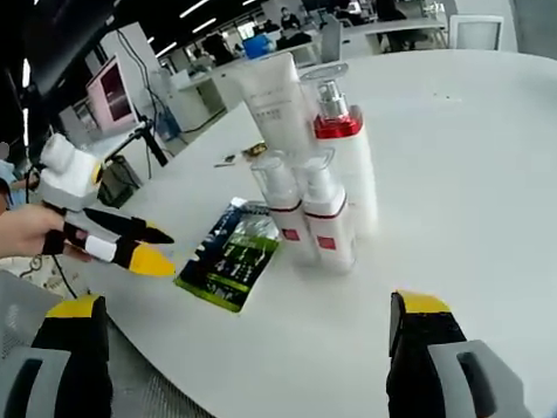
Operator: Estimate the camera's range to point 169,224.
Robot: Approximately 0.40 m
Operator: What distance separates point 184,267 from the camera?
Robot: Approximately 0.30 m
Operator: Which lies at a shorter distance from the camera: point 282,7 or point 162,88?
Robot: Point 162,88
Operator: How far apart are point 169,224 and point 112,35 in real space, point to point?
Robot: Approximately 4.64 m
